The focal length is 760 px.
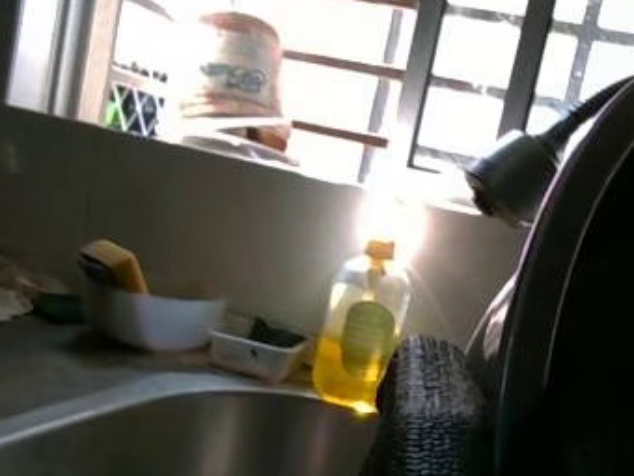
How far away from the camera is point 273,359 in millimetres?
676

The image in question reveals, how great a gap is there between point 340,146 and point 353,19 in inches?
6.19

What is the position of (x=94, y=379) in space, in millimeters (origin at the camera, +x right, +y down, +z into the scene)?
(-168, 109, 597)

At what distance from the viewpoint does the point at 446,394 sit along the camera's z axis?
0.079m

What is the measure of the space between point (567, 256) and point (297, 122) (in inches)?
34.46

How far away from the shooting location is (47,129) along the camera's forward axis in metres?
0.885

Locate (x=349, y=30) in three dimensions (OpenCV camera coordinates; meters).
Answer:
(0.042, -0.249, 0.941)

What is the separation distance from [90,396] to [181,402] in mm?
73

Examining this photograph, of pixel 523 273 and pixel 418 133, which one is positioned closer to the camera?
pixel 523 273

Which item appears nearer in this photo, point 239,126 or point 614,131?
point 614,131

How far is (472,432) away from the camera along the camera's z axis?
73 millimetres

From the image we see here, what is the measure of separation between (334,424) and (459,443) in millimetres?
602

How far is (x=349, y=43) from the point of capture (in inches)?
37.03

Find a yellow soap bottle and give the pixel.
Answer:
(358, 327)

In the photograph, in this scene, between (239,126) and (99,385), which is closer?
(99,385)

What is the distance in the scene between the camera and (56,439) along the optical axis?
49.1 centimetres

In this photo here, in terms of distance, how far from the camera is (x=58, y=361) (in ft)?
2.065

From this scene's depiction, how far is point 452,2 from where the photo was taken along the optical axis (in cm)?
84.0
